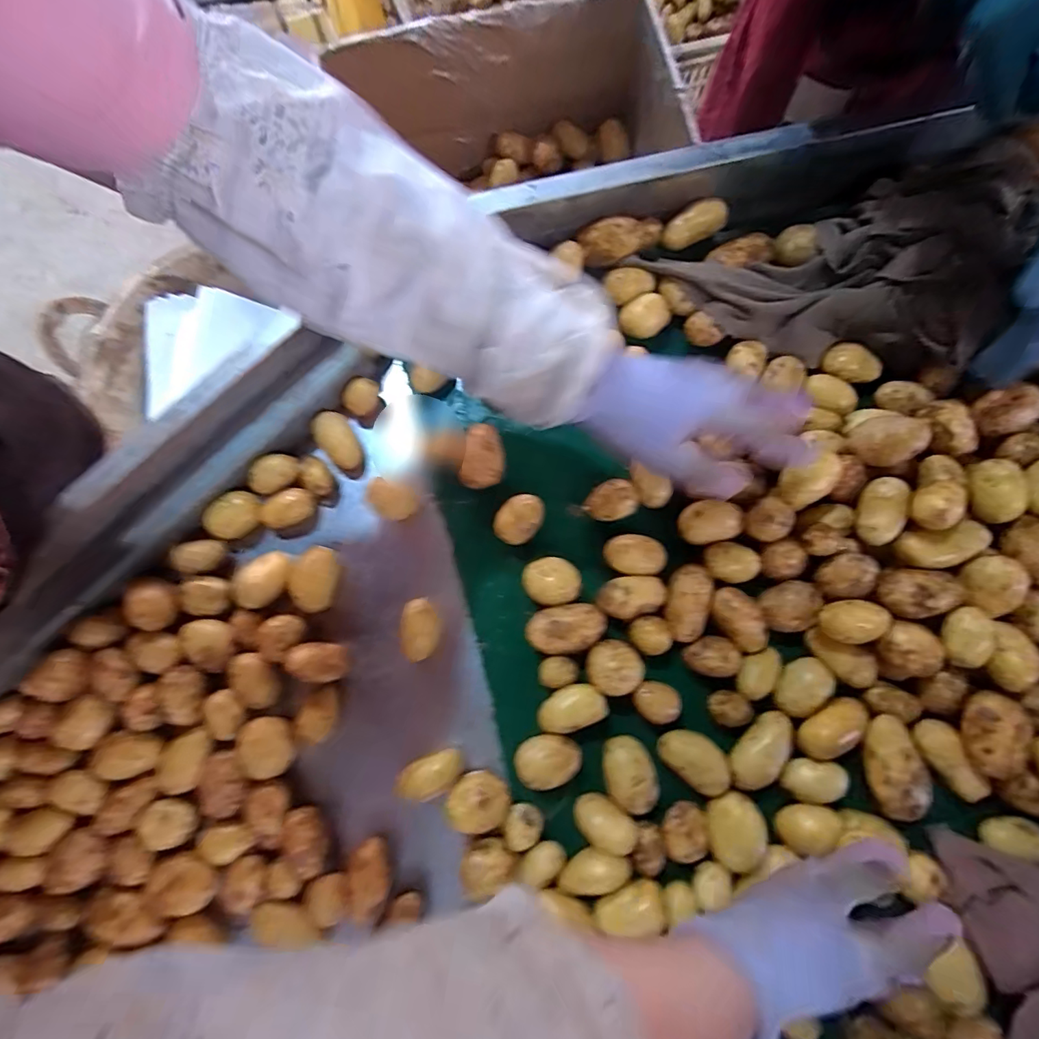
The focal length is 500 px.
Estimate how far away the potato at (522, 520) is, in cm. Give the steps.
Opposite edges: (518, 494), (518, 546)
Physical size ≈ 4.8 cm
Size in the image = 546 - 494 = 52 px
Depth = focal length · physical size / size in the image = 500 · 4.8 / 52 = 46.2 cm
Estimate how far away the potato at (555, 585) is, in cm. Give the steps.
Opposite edges: (521, 582), (581, 582)
Physical size ≈ 5.4 cm
Size in the image = 581 - 521 = 60 px
Depth = focal length · physical size / size in the image = 500 · 5.4 / 60 = 45.0 cm
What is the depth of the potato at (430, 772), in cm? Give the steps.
Opposite edges: (398, 789), (464, 763)
Physical size ≈ 5.9 cm
Size in the image = √((464 - 398)² + (789 - 763)²) = 71 px
Depth = focal length · physical size / size in the image = 500 · 5.9 / 71 = 41.5 cm
